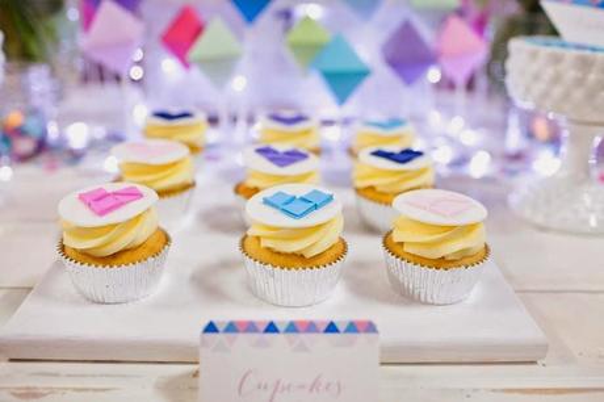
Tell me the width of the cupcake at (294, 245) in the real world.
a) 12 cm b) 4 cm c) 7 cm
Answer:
c
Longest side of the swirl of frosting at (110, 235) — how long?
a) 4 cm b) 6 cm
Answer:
b
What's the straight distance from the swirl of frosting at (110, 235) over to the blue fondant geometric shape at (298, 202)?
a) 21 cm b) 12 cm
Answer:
b
